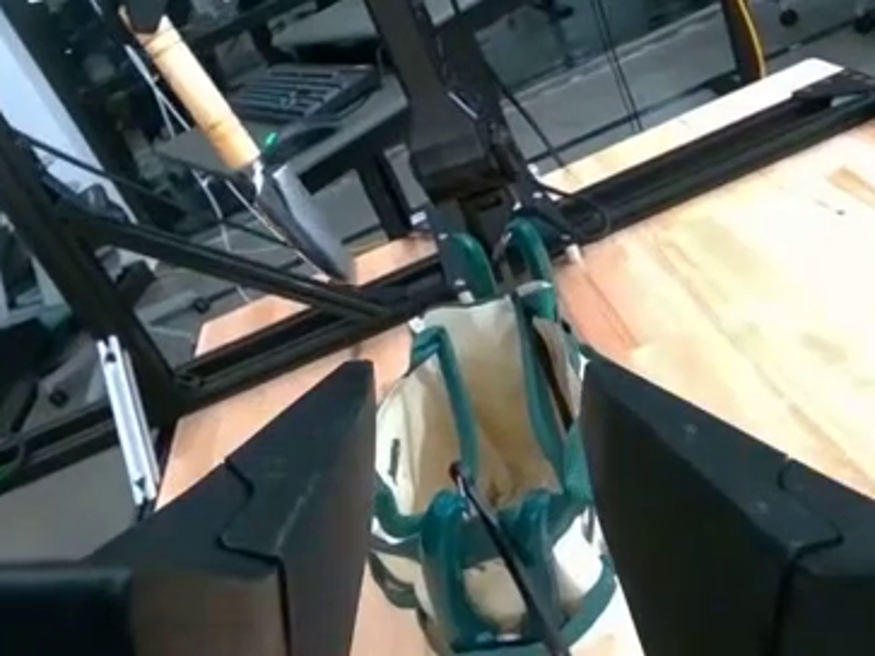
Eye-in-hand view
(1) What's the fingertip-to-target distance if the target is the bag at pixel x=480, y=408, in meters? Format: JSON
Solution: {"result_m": 0.298}
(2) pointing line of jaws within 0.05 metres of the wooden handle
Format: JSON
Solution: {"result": false}
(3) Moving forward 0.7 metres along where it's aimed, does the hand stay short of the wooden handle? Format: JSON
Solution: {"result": false}
